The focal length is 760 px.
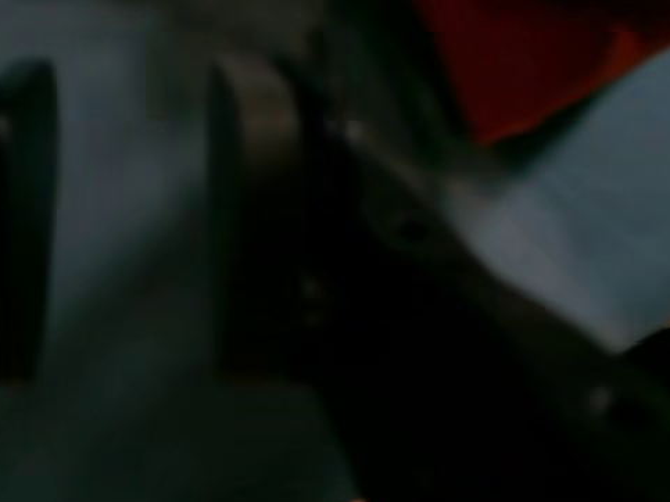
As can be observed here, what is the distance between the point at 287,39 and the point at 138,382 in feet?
0.375

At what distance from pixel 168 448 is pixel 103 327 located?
3.7cm

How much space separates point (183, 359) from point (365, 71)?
11.3 cm

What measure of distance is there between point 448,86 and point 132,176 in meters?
0.124

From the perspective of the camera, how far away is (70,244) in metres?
0.190

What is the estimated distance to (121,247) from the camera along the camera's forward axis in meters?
0.198

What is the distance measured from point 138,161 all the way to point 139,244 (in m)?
0.023

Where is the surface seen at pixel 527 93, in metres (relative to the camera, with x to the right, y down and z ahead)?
(0.060, -0.051, 0.259)

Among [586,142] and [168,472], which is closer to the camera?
[168,472]

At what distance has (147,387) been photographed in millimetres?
200

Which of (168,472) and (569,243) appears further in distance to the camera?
(569,243)

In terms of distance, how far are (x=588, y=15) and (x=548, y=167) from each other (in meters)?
0.067

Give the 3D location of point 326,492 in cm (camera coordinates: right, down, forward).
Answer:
(-0.4, 7.0, 23.2)

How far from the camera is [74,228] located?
191 millimetres

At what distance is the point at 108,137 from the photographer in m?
0.198

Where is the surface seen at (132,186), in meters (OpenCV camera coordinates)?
(-0.056, -0.017, 0.201)

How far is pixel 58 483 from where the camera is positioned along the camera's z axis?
0.185 meters

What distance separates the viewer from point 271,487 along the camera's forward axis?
221mm

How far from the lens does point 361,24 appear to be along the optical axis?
254 mm

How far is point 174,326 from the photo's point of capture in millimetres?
206
